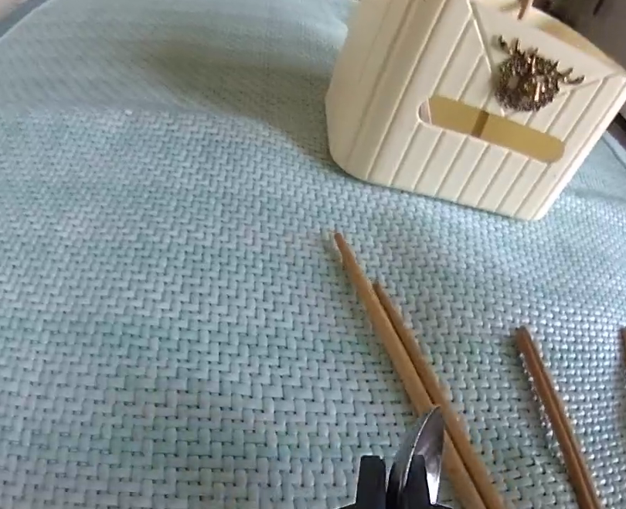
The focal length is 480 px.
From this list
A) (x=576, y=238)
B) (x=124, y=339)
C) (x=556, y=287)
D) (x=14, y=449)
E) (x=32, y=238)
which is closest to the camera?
(x=14, y=449)

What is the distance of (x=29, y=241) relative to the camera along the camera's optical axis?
19.5 centimetres

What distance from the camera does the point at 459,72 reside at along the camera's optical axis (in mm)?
230

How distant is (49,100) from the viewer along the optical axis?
0.281 metres

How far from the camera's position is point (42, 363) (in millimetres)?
157

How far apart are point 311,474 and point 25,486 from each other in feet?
0.330

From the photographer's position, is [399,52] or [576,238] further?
[576,238]

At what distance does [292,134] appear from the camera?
303mm

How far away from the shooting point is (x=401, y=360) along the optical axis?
0.615ft

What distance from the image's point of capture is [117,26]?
39.4 centimetres

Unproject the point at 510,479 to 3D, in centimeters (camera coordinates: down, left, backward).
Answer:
(8.6, -7.6, -15.9)

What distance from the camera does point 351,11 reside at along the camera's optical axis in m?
0.565

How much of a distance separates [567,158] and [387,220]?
12.3 centimetres

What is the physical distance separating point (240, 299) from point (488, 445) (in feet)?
0.390

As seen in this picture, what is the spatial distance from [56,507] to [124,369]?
0.057 m

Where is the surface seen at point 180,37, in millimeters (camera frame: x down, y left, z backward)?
(-201, 125, -394)

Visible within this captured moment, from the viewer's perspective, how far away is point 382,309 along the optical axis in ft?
0.684

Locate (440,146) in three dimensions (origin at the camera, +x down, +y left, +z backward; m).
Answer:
(-0.064, -0.071, -0.263)

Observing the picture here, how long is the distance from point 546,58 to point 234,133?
0.183m

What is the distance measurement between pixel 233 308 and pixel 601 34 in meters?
1.209

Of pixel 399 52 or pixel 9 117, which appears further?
pixel 9 117

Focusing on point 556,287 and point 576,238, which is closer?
point 556,287

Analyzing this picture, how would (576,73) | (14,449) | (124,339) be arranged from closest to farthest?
(14,449)
(124,339)
(576,73)
